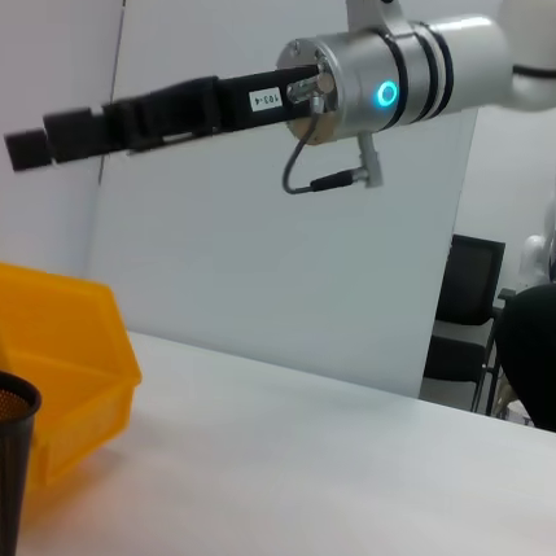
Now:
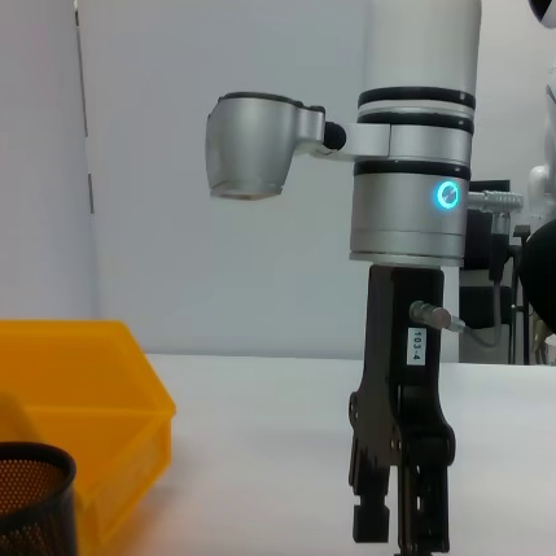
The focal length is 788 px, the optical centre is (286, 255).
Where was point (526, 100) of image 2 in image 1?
[537, 170]
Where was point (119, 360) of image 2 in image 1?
[98, 322]
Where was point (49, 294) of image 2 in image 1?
[42, 252]
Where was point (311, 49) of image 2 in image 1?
hidden
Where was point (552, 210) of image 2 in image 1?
[540, 280]
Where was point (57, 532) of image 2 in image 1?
[12, 455]
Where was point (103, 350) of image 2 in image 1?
[84, 309]
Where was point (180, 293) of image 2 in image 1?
[167, 278]
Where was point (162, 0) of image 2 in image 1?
out of view
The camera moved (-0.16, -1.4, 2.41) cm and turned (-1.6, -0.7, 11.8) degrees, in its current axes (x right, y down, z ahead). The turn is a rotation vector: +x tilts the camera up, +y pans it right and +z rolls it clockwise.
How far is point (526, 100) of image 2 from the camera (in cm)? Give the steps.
In image 1: (537, 170)
Lens distortion: small
Corrected for the turn = (537, 170) rotated by (1.6, 0.7, -11.8) degrees = (524, 96)
Parallax in y = 96 - 100 = -4 px, too small to triangulate
Depth by eye ~ 275.7 cm
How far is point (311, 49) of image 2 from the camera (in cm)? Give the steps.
In image 1: hidden, so can't triangulate
Depth by eye ~ 80.7 cm
